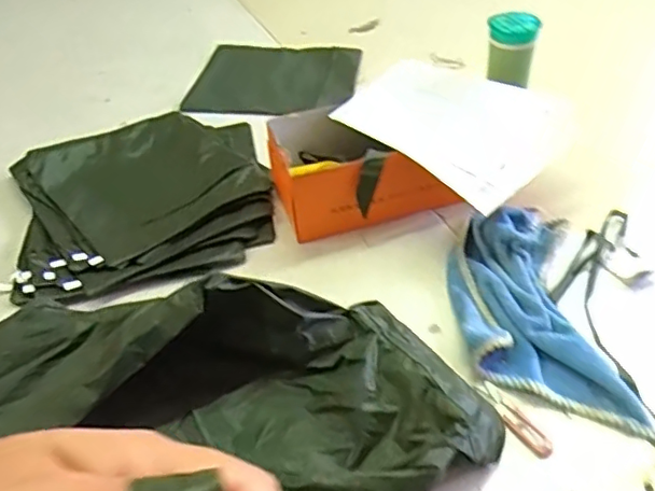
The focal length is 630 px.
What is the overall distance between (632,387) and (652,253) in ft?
0.775

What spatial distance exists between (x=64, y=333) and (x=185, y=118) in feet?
1.902

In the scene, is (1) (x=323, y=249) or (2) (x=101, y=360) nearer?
(2) (x=101, y=360)

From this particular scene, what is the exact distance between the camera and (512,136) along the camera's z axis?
83.3 cm

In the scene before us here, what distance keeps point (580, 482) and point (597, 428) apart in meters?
0.065

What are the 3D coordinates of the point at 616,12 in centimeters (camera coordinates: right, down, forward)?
(69.6, -56.2, 147.3)

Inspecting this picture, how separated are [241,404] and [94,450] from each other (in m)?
0.495

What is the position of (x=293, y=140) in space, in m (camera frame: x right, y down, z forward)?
(-0.051, -0.158, 0.943)

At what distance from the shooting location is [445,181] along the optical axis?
0.867 m

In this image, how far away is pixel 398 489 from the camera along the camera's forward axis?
0.545 meters

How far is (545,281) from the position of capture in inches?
30.32

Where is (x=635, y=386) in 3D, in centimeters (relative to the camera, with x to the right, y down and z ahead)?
(33.0, 15.1, 65.7)

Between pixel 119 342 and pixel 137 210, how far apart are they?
334 millimetres

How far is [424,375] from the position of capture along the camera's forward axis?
2.084ft

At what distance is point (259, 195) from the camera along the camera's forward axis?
3.089 ft

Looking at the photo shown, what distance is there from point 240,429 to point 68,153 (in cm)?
61.1

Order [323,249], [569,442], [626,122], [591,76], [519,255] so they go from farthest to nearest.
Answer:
[591,76] → [626,122] → [323,249] → [519,255] → [569,442]

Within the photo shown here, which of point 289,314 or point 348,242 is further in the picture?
point 348,242

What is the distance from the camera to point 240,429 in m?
0.653

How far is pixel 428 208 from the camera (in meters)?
0.910

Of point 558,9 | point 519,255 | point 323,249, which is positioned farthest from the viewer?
point 558,9

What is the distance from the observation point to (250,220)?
0.900m

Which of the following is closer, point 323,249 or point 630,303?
point 630,303
